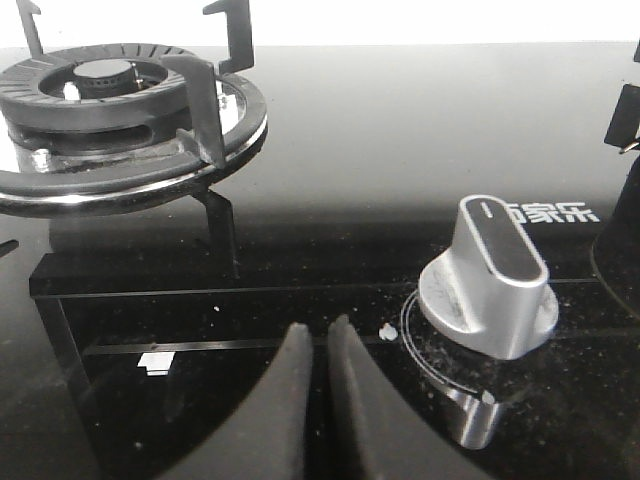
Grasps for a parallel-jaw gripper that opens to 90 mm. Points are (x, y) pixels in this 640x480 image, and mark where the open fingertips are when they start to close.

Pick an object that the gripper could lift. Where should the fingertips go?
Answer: [[384, 287], [593, 339]]

